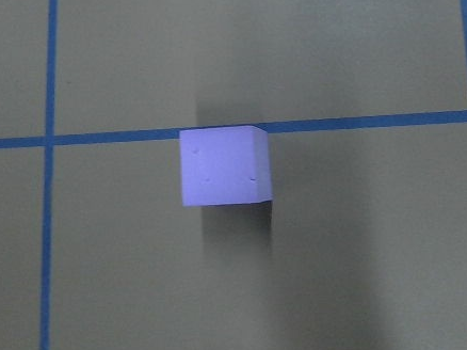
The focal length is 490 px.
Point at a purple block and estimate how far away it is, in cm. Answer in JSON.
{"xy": [223, 160], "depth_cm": 39.0}
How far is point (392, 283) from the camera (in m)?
0.408
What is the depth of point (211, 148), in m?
0.393
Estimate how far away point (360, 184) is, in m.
0.424
